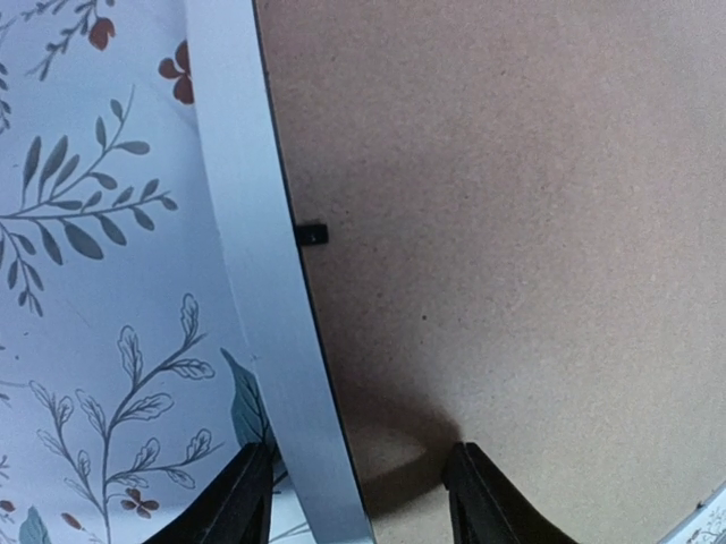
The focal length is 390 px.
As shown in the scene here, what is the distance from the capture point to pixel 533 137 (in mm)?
94

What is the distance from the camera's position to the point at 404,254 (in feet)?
0.302

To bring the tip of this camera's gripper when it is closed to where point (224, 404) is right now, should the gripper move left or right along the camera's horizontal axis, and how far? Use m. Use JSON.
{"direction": "left", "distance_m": 0.036}

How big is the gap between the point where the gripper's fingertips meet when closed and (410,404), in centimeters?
2.1

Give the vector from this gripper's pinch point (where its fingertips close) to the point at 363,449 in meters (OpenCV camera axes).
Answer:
(0.001, -0.003, 0.002)

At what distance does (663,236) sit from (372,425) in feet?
0.377

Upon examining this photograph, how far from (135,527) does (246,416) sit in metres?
0.062

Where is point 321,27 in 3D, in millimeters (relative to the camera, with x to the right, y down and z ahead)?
(-9, -59, 83)

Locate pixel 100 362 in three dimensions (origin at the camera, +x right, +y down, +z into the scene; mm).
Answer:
(-69, 25, 84)

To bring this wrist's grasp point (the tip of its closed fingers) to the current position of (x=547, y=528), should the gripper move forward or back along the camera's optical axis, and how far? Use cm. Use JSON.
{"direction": "back", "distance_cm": 4.1}

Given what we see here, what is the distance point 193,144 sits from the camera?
0.275ft

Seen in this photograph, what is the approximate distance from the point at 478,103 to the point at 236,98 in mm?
60

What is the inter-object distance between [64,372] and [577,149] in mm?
159

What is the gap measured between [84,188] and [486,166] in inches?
4.05

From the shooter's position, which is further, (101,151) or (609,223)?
(609,223)

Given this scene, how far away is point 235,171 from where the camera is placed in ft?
0.239

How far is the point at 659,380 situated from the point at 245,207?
0.506ft

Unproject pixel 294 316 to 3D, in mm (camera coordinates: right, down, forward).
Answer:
(-13, 10, 77)

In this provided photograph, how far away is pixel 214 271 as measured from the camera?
0.088 m

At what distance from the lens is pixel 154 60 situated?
0.079 meters

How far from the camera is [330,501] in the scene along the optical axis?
8.5 centimetres

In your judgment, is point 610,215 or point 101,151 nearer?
point 101,151

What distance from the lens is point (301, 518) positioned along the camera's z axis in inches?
3.90

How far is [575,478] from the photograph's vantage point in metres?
0.110

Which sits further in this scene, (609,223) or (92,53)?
(609,223)
